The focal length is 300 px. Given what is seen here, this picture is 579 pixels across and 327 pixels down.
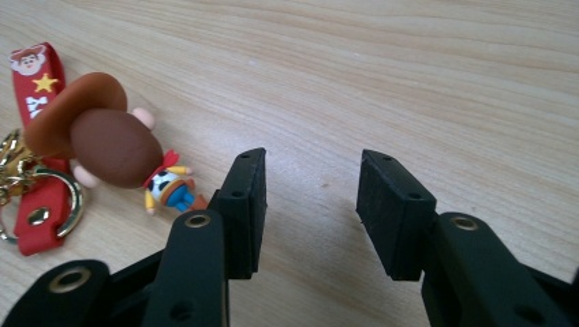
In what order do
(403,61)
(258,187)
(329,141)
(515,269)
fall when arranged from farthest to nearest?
(403,61) > (329,141) > (258,187) > (515,269)

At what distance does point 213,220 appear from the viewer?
0.068 meters

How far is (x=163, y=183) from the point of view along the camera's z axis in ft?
0.354

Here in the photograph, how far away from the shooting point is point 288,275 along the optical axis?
0.104m

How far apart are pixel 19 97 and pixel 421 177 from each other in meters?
0.182

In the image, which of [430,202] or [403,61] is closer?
[430,202]

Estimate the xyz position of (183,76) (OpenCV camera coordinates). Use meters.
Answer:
(-0.054, -0.044, 0.151)

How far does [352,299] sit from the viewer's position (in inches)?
3.92

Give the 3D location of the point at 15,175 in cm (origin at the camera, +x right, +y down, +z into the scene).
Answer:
(-10.5, 0.5, 11.4)

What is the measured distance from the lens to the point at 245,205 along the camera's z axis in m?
0.070

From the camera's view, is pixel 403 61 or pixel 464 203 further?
pixel 403 61

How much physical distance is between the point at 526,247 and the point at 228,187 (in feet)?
0.355

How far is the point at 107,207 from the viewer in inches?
4.65

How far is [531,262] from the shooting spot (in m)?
0.103

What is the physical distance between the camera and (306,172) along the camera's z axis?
12.3 centimetres

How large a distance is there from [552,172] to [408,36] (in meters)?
0.093

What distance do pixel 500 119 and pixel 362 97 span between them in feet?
0.203

